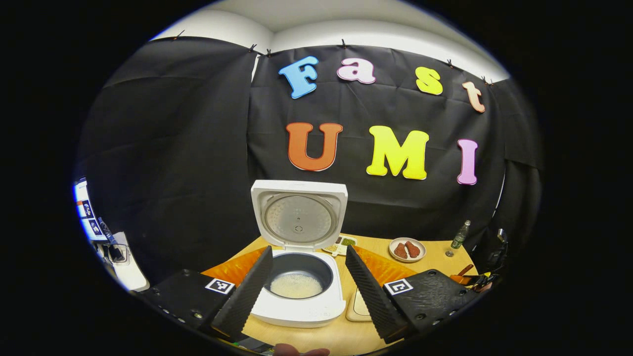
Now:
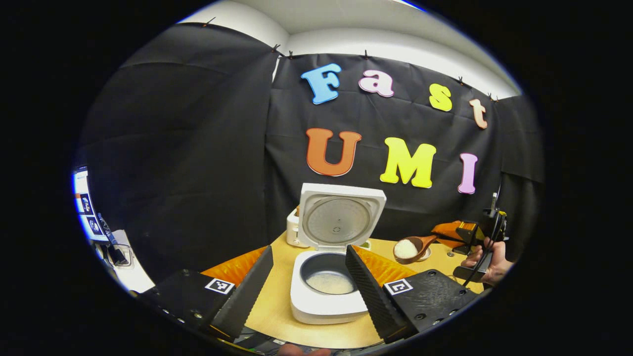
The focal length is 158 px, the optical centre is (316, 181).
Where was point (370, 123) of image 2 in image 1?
[352, 112]
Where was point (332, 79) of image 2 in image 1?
[309, 71]
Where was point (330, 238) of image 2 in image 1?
[294, 237]
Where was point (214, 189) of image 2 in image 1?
[199, 190]
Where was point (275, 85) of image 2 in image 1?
[254, 84]
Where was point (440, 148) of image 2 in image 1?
[434, 134]
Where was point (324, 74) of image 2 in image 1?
[301, 67]
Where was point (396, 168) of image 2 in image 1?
[384, 159]
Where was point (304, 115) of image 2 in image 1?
[284, 111]
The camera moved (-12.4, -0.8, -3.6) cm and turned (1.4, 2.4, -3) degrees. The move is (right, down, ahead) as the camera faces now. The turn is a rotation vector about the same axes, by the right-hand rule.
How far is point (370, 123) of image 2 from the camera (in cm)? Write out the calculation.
In image 1: (352, 112)
Lens distortion: too large to triangulate
Estimated depth ≈ 78.0 cm
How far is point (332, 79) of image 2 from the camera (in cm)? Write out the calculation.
In image 1: (309, 71)
Lens distortion: too large to triangulate
Estimated depth ≈ 75.7 cm
